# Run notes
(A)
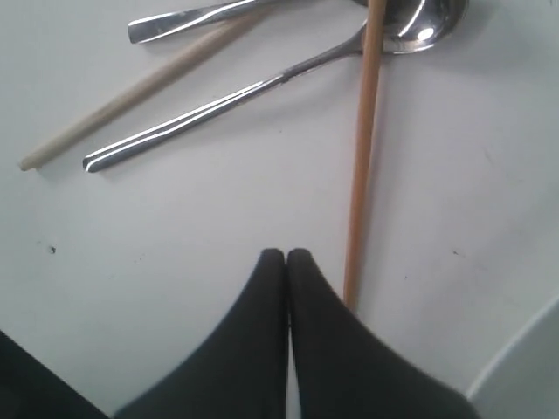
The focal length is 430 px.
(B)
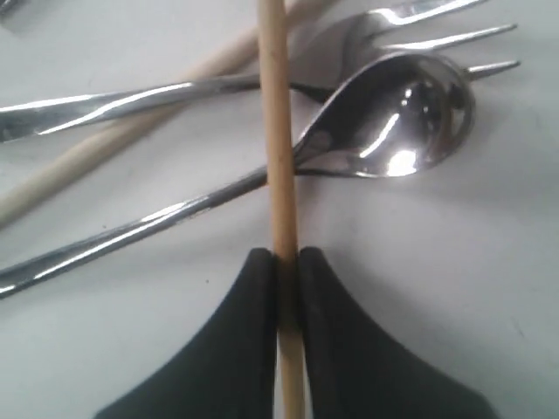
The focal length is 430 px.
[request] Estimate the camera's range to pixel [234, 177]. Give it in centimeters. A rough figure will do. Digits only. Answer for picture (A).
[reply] 23
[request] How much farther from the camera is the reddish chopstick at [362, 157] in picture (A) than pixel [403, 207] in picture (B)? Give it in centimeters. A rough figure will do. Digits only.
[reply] 7
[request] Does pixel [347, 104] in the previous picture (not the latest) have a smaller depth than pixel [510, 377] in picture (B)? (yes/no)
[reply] no
